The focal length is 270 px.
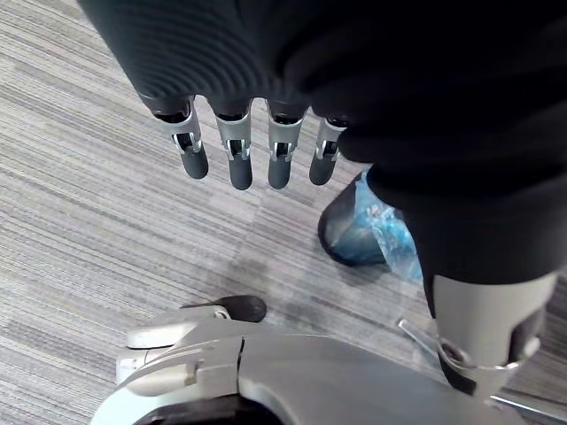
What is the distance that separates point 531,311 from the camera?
6.3 centimetres

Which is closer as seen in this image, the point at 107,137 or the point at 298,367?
the point at 298,367

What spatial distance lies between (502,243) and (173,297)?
22.93 inches

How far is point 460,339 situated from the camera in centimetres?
7.6

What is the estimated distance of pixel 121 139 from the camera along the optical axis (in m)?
0.581

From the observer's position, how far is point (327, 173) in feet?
0.586

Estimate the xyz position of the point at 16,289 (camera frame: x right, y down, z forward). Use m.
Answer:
(-0.502, 0.128, 0.484)

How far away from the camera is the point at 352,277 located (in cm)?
63.8

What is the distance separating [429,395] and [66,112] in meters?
0.765

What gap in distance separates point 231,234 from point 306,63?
0.560 metres

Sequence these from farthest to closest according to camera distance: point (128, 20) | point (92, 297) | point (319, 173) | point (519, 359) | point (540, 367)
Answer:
point (540, 367) → point (92, 297) → point (319, 173) → point (519, 359) → point (128, 20)

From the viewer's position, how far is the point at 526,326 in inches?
2.58

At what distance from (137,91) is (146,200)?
54.5 centimetres

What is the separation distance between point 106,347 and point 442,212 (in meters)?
0.627

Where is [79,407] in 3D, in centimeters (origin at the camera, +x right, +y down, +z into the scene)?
(-37.5, 33.3, 46.9)

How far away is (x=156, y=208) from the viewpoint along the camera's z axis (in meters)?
0.568

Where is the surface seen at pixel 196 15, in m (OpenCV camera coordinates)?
(-0.018, -0.039, 0.051)

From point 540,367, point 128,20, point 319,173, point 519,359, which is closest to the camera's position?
point 128,20

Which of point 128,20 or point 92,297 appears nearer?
point 128,20

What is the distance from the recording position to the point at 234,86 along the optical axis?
0.072 m

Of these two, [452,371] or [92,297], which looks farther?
[92,297]

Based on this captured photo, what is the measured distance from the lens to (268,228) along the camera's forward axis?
0.615 meters

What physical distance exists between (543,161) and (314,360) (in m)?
0.079
